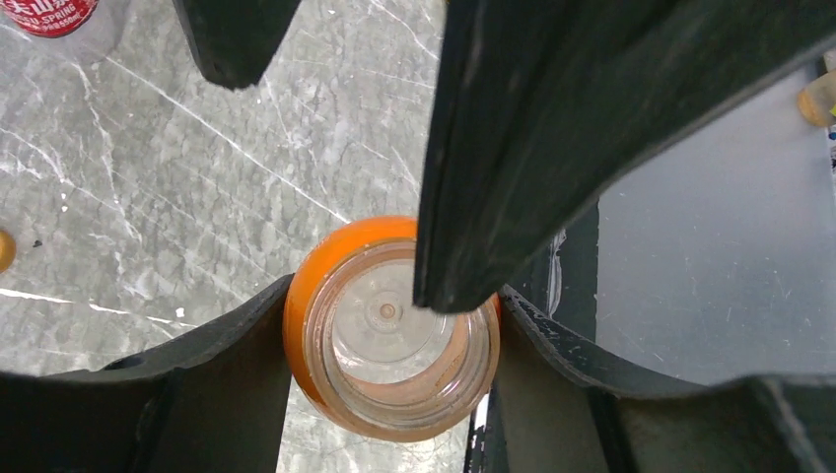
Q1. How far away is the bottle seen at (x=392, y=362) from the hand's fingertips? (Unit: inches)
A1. 1.3 in.

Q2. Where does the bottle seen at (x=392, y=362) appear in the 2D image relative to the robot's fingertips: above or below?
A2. Below.

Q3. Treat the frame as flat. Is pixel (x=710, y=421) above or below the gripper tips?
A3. Below.

